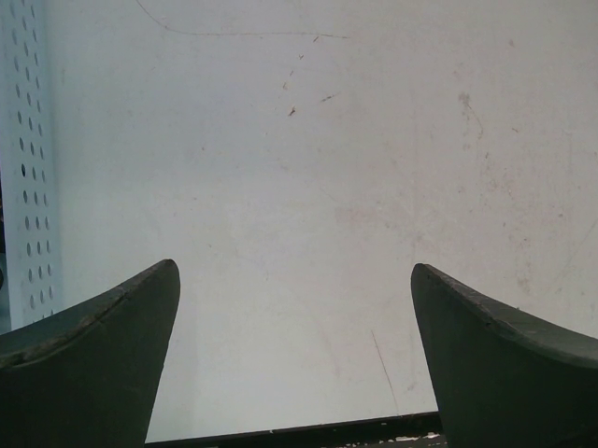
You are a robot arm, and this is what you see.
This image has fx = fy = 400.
<question>Distance of the basket at (26, 140) from the gripper fingertips?
(A) 18.7 cm
(B) 40.8 cm</question>
<answer>A</answer>
